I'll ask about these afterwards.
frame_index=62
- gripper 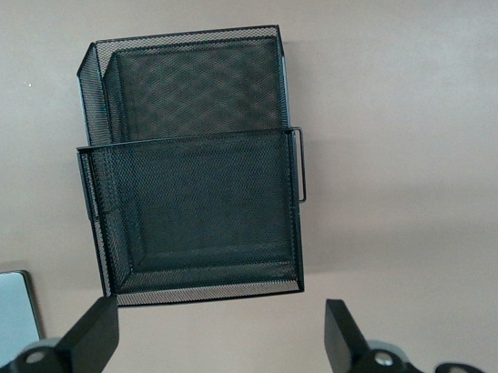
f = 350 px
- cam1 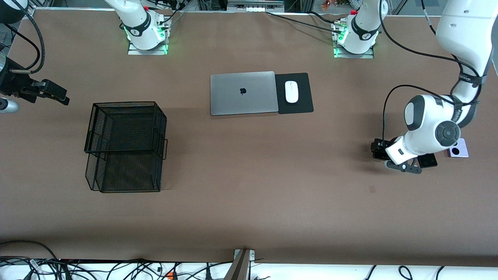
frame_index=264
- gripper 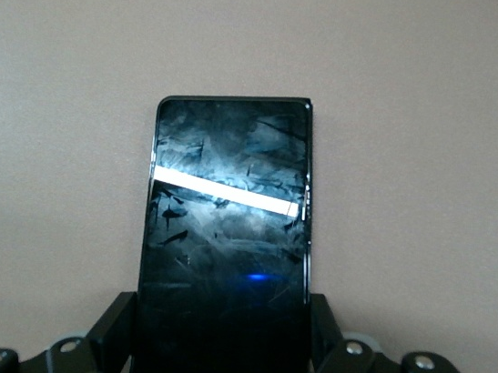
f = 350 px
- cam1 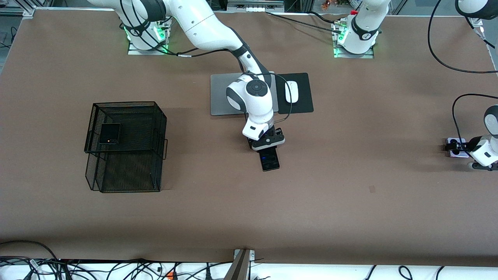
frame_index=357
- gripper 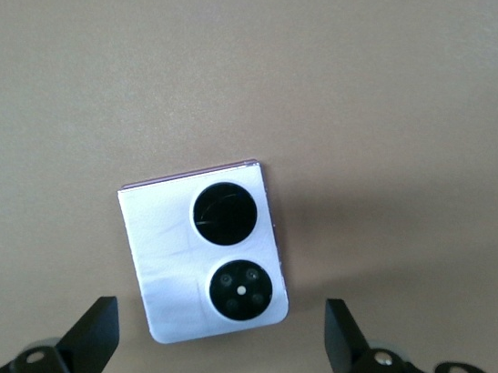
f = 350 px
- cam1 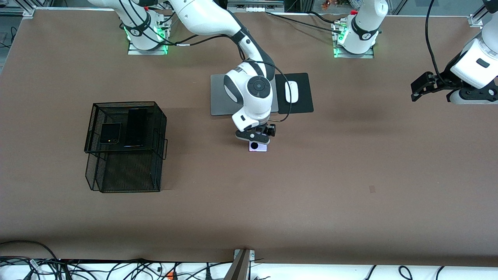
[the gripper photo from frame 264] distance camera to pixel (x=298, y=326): 140 mm
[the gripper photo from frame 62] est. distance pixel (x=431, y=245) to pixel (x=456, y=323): 151 mm
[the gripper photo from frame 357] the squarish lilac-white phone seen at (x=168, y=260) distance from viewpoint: 180 mm
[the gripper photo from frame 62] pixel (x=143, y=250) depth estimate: 568 mm
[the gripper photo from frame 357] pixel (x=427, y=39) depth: 186 mm
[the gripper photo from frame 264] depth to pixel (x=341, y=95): 170 mm
